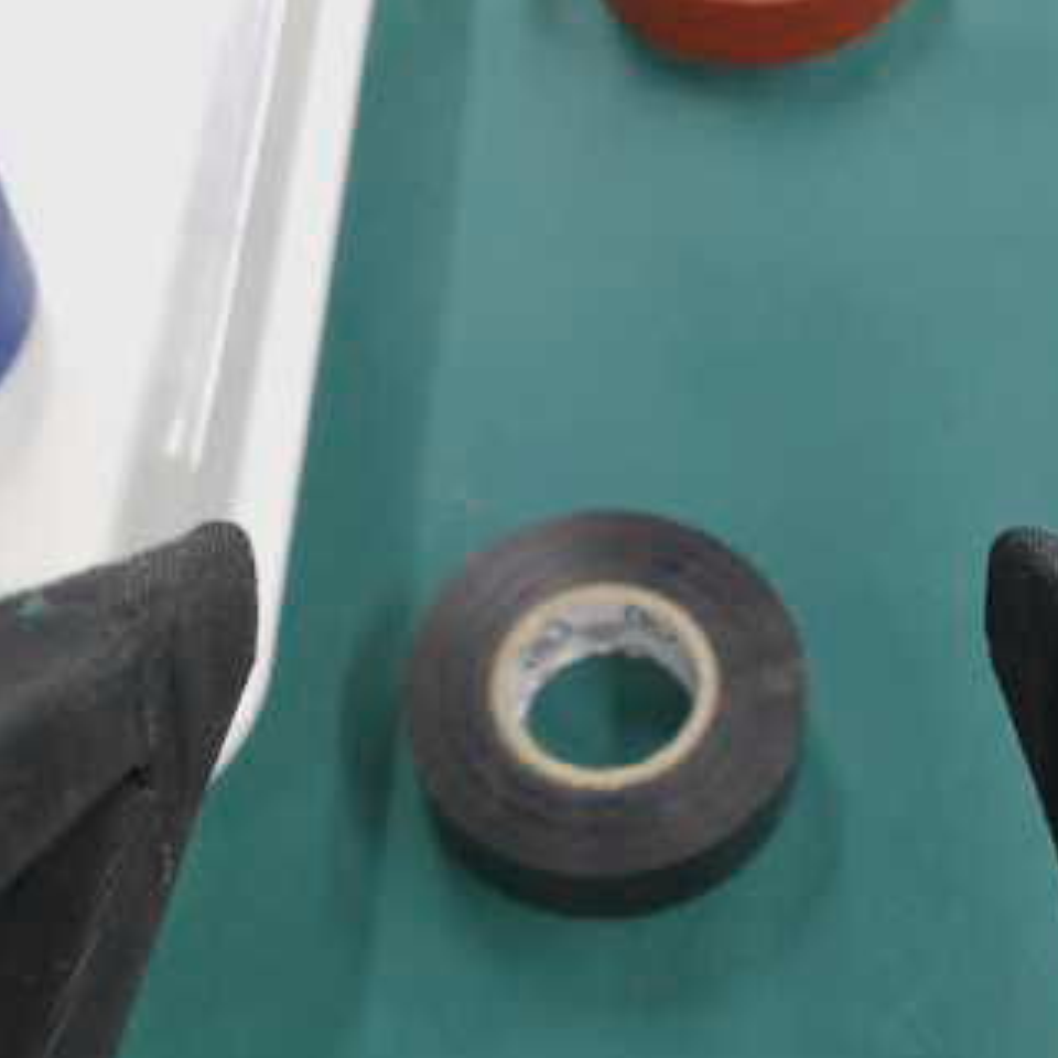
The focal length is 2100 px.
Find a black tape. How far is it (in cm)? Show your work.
Location: (583, 844)
Endpoints: (606, 514), (606, 914)
Span in pixels = 914 - 514 = 400 px
Physical span ≈ 6.8 cm
Depth = focal length * physical span / span in pixels = 2100 * 6.8 / 400 = 35.7 cm
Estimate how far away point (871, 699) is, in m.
0.363
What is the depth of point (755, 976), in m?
0.338
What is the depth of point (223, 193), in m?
0.428
